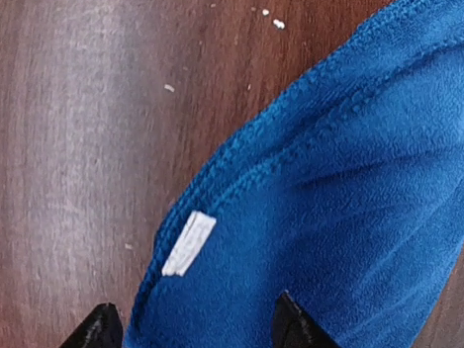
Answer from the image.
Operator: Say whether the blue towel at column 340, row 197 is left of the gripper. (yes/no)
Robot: no
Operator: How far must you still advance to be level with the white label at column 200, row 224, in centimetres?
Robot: 2.6 cm
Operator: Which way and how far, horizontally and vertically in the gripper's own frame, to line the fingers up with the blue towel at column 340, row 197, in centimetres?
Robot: right 5.0 cm, then up 2.5 cm
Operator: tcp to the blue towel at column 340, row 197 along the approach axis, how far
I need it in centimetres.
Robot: 3.0 cm
